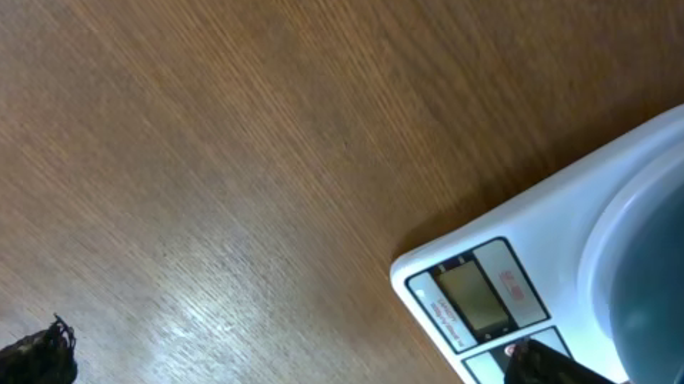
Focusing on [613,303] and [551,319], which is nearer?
[613,303]

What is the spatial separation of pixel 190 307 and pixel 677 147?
0.826ft

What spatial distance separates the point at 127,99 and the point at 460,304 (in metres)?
0.199

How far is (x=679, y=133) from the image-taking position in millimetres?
220

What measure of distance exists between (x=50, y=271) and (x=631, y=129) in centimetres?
30.8

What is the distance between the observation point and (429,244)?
0.246 m

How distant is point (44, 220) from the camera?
0.220 meters

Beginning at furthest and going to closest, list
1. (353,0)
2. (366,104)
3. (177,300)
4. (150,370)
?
(150,370) → (177,300) → (366,104) → (353,0)

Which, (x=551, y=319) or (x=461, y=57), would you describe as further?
(x=551, y=319)

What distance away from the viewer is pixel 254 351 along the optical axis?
277mm

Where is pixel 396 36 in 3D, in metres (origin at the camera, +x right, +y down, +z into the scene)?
(0.023, -0.068, 0.207)

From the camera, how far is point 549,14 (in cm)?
21.3

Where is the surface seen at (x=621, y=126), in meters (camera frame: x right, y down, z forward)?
(0.138, -0.033, 0.243)

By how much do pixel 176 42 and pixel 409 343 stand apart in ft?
0.709

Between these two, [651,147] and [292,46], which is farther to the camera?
[651,147]

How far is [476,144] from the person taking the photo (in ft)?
0.773

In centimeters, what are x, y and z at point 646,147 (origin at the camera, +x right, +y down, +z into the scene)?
(13.8, -2.0, 22.3)

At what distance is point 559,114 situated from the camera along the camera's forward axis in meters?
0.235

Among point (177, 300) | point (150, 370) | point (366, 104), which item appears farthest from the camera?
point (150, 370)

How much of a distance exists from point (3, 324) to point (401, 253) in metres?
0.229

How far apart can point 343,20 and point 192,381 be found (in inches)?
9.04

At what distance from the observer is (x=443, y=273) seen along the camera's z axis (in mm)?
246

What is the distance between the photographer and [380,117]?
222 mm
